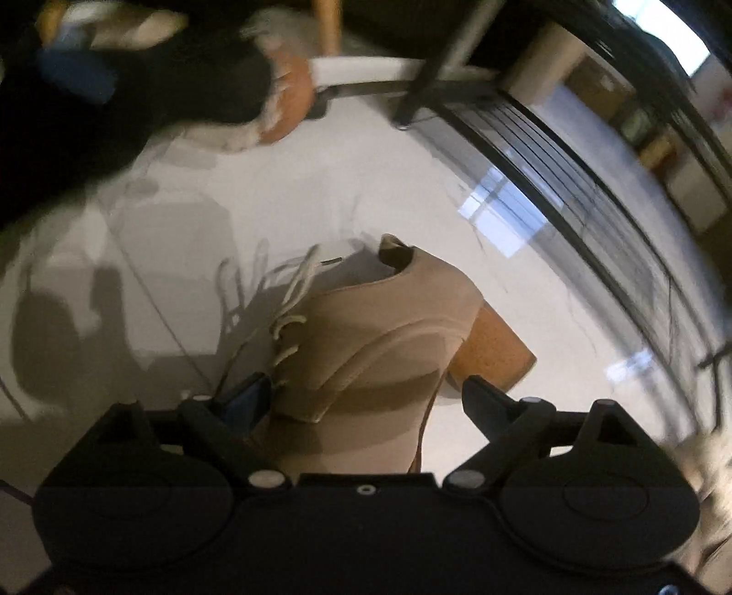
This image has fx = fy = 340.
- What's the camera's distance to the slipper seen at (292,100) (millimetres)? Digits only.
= 232
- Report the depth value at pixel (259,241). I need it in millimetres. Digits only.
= 242
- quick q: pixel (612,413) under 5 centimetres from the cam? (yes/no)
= No.
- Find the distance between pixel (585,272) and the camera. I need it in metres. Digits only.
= 0.407
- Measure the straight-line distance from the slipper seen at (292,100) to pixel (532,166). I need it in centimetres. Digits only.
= 43.6
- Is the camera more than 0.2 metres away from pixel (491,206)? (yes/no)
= Yes.
